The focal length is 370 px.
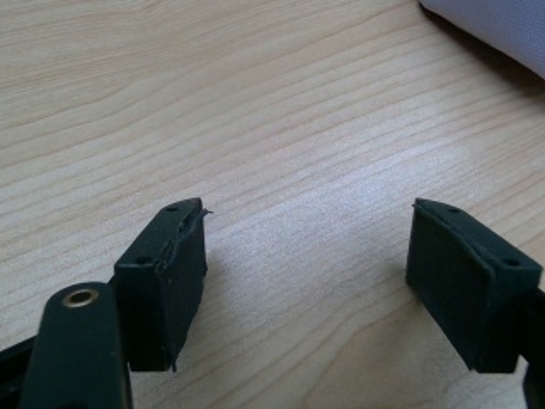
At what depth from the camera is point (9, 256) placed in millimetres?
111

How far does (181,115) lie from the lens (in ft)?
0.46

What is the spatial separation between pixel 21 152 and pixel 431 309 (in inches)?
5.54

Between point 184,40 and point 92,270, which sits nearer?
point 92,270

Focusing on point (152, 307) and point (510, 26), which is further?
point (510, 26)

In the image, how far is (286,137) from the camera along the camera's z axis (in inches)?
5.35

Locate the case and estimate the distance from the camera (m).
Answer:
[539,40], 0.140 m

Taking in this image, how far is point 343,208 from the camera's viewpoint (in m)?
0.12

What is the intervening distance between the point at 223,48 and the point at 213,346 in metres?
0.12

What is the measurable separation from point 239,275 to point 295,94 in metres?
0.08

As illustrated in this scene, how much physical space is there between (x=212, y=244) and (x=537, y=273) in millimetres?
82

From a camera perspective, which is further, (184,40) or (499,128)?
(184,40)

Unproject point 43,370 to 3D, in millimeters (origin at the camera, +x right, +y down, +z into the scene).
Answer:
(-32, 23, 51)

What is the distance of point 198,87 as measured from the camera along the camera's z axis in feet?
0.48

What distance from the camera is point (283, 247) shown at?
114 millimetres

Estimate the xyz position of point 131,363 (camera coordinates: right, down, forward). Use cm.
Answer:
(-2.7, 3.1, 7.1)

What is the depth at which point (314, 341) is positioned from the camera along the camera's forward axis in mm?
101

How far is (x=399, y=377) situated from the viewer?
0.316 ft
